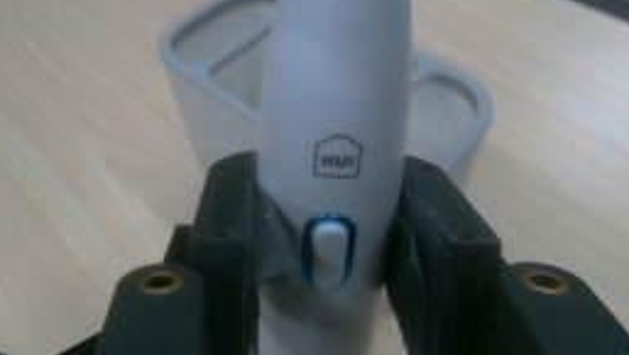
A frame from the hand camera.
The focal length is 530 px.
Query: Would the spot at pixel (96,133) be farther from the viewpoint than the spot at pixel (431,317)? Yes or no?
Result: Yes.
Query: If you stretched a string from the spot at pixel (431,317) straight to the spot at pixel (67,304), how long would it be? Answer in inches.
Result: 10.5
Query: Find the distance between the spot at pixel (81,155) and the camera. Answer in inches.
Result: 13.9
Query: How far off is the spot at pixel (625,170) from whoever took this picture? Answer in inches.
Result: 13.2
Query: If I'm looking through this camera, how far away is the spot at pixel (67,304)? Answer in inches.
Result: 11.4
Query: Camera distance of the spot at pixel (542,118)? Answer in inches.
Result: 14.2
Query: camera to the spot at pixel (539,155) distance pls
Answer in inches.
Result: 13.5
